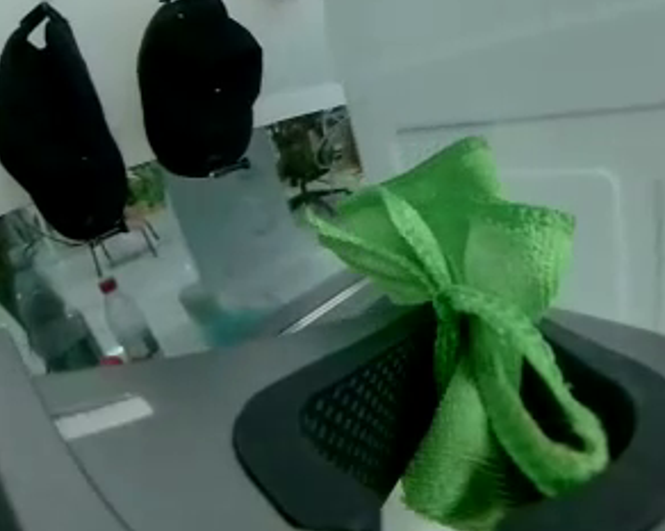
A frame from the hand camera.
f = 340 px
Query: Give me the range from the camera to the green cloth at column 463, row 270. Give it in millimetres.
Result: I'd estimate 90 mm.
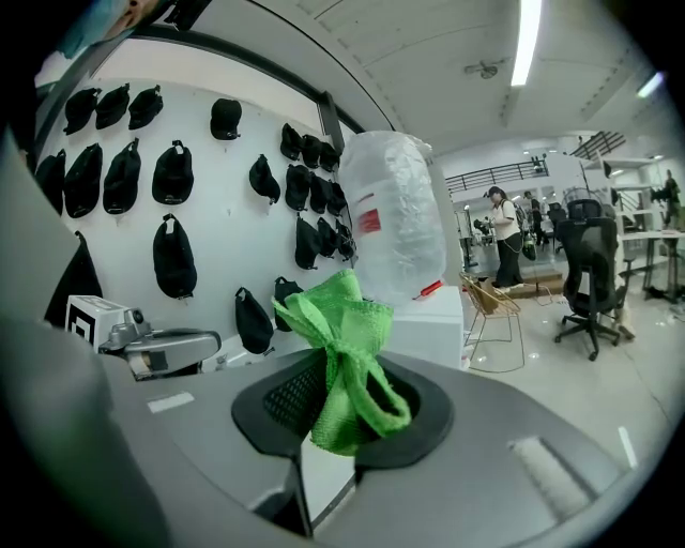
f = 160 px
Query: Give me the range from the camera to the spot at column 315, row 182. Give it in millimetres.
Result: I'd estimate 879 mm.
